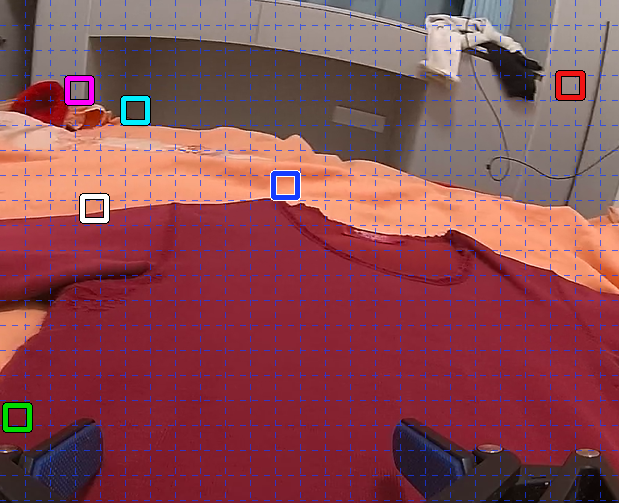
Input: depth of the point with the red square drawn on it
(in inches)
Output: Maybe 62.4 in.
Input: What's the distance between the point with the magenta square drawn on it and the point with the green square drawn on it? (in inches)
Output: About 74.7 in.
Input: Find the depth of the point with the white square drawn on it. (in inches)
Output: Its depth is about 14.7 in.
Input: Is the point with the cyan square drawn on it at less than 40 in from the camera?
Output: no
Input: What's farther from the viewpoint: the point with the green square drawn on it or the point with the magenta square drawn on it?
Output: That would be the point with the magenta square drawn on it.
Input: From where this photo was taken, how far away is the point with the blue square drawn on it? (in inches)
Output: I'd say 20.8 in.
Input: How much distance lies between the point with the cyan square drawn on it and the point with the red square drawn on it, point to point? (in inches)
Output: Straight line: 81.9 in.
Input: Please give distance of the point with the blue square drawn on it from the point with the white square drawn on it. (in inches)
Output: Estimated: 9.0 in.
